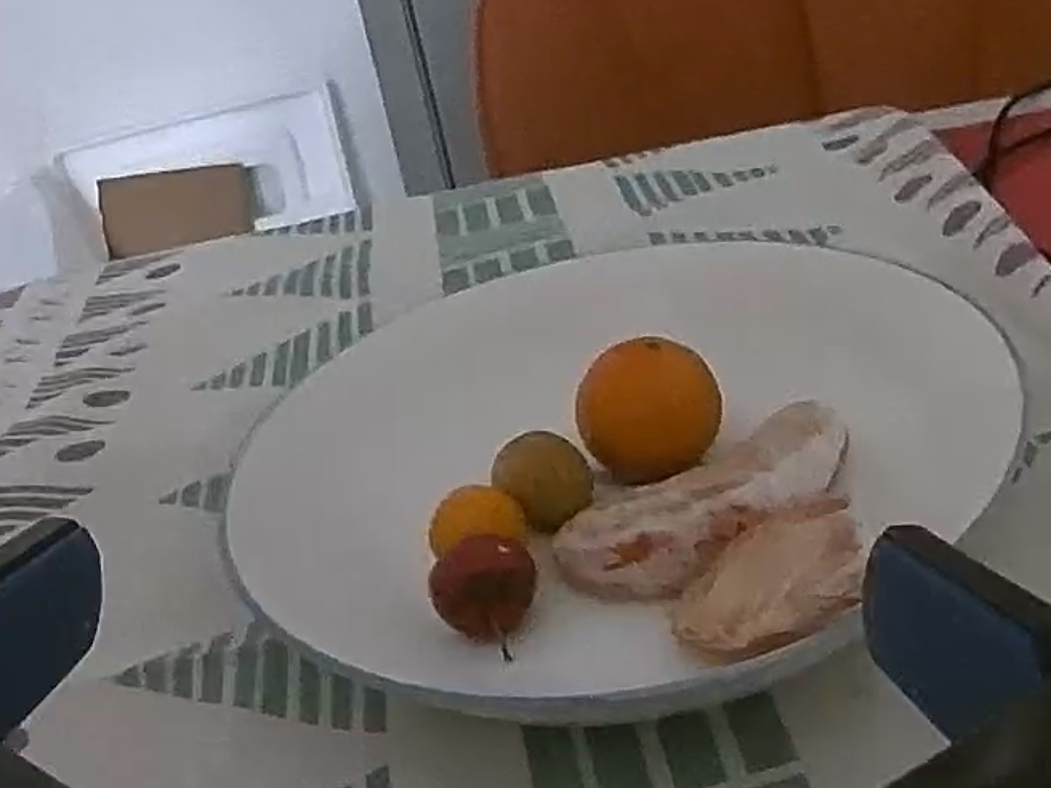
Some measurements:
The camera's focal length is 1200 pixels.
Query: In relation to the small orange fruit @ (649, 404), is the white plate @ (346, 470) right or left in the image?
Result: left
Query: Which way along the image's horizontal axis does the red fruit @ (489, 577) need to go to meet the small orange fruit @ (649, 404)? Reply with left or right.
Result: right
Query: The red fruit @ (489, 577) won't move. To reach it, does the small orange fruit @ (649, 404) go up or down in the image?
Result: down
Query: For grasp planning: is the width of the red fruit @ (489, 577) more than 0.013 m? Answer yes or no.
Result: yes
